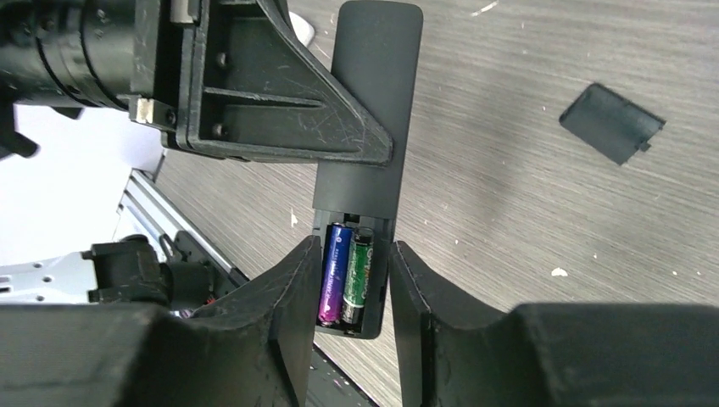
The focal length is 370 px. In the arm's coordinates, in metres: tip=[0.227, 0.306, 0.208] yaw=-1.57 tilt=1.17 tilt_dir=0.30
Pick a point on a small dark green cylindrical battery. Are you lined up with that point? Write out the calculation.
Small dark green cylindrical battery: at (360, 248)
Spot straight below the gripper: (371, 248)
Gap right in the picture ≈ -0.004 m
Gap up in the picture ≈ 0.000 m
Picture right, in the arm's axes = (cos(yaw), sin(yaw)) = (cos(-1.57), sin(-1.57)) = (0.001, -1.000)
Picture up, in the arm's axes = (-sin(yaw), cos(yaw)) = (1.000, 0.001)
Move = gap right · picture right + gap up · picture up = -0.004 · (0.001, -1.000) + 0.000 · (1.000, 0.001) = (0.000, 0.004) m
New position = tip + move = (0.227, 0.306) + (0.000, 0.004) = (0.227, 0.310) m
Distance to move = √(0.000² + 0.004²) = 0.004 m
Lined up (within 0.02 m)? 0.004 < 0.02, so yes
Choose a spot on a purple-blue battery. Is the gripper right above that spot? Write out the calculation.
Purple-blue battery: at (340, 232)
Spot straight below the gripper: (371, 248)
Gap right in the picture ≈ -0.012 m
Gap up in the picture ≈ 0.007 m
Picture right, in the arm's axes = (cos(yaw), sin(yaw)) = (cos(-1.57), sin(-1.57)) = (0.001, -1.000)
Picture up, in the arm's axes = (-sin(yaw), cos(yaw)) = (1.000, 0.001)
Move = gap right · picture right + gap up · picture up = -0.012 · (0.001, -1.000) + 0.007 · (1.000, 0.001) = (0.007, 0.012) m
New position = tip + move = (0.227, 0.306) + (0.007, 0.012) = (0.234, 0.318) m
Distance to move = √(0.007² + 0.012²) = 0.014 m
Lined up (within 0.02 m)? 0.014 < 0.02, so yes
